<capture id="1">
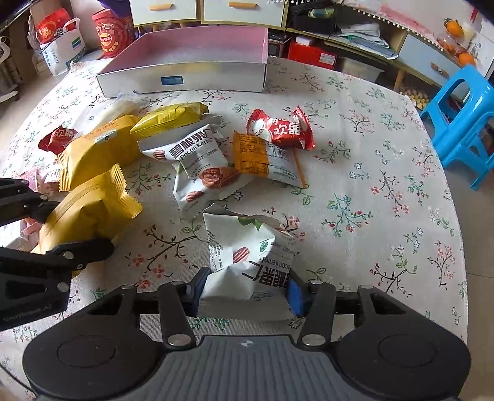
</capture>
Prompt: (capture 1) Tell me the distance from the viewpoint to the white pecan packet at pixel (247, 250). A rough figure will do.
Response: 122 mm

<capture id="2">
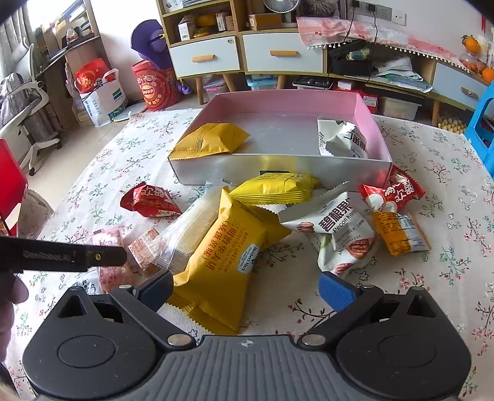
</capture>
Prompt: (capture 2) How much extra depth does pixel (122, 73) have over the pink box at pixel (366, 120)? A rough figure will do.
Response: 1011 mm

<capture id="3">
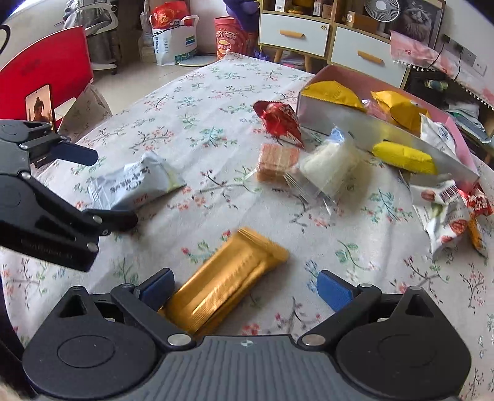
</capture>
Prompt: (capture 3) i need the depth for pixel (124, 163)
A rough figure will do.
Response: 223 mm

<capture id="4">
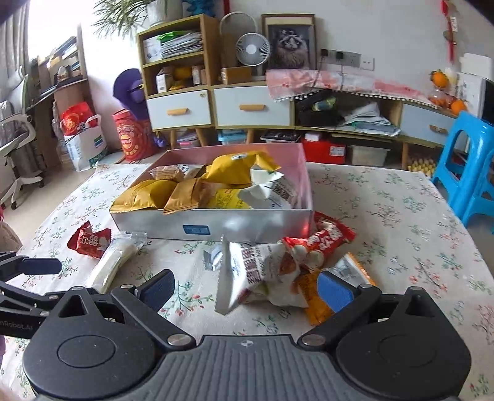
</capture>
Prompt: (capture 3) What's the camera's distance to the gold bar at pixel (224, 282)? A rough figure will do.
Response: 139 mm

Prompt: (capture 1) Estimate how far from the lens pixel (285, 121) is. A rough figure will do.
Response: 211 mm

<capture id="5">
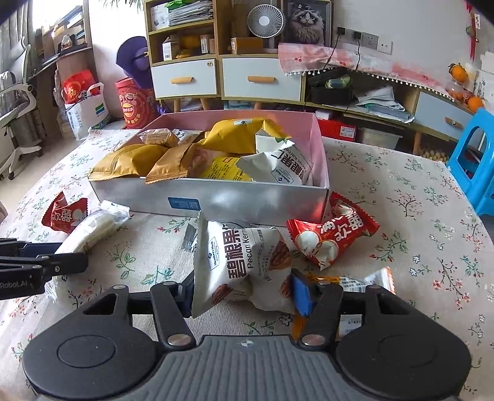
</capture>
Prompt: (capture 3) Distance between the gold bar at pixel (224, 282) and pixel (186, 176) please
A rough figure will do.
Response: 118 mm

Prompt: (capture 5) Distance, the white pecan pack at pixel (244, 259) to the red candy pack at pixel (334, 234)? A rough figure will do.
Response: 90 mm

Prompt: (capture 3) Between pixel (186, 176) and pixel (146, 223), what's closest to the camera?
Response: pixel (146, 223)

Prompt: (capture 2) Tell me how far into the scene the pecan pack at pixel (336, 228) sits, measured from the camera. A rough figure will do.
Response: 165 mm

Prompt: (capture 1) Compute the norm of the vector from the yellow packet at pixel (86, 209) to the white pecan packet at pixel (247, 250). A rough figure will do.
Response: 114 mm

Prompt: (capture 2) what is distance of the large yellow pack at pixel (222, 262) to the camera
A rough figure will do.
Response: 165 mm

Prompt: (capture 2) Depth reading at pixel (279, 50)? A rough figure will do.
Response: 829 mm

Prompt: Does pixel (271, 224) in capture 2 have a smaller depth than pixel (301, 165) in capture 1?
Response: yes

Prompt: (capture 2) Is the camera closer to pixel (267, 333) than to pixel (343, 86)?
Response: yes

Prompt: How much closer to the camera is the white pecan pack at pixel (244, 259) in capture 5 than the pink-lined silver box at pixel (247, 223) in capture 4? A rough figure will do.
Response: 124 mm

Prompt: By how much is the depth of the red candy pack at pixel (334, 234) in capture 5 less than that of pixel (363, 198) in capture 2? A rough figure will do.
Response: 51 mm

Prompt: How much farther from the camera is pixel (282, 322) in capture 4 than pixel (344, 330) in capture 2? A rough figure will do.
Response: 122 mm

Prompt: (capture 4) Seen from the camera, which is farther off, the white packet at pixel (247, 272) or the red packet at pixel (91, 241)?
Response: the red packet

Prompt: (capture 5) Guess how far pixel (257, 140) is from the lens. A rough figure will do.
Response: 226 mm

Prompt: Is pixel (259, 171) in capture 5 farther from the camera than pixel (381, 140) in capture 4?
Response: no

